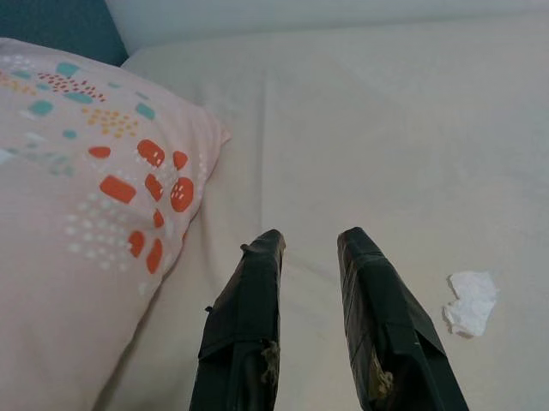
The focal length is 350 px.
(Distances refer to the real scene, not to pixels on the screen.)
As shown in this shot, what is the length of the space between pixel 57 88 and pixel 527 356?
526mm

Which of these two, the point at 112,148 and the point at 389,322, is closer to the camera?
the point at 389,322

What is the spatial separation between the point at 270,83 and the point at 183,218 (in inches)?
15.63

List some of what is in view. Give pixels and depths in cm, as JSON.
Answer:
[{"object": "small crumpled white tissue", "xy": [469, 301], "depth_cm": 33.8}]

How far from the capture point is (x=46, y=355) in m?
0.241

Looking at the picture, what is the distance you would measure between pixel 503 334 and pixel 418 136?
304mm

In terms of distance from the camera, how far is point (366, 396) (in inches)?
2.82

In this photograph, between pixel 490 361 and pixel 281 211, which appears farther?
pixel 281 211

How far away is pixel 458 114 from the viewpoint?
549mm

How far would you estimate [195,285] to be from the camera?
399 mm

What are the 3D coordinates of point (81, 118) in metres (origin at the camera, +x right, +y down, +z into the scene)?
(-0.198, -0.086, 0.356)

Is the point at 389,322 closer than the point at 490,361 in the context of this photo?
Yes

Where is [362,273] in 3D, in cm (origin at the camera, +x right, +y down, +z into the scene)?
(2.0, 1.6, 7.8)

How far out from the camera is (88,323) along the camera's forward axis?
273mm

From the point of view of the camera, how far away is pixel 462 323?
326 millimetres

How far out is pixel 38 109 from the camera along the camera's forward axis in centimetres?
34.1

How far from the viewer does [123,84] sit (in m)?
0.431

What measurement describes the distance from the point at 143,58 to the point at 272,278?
0.941m
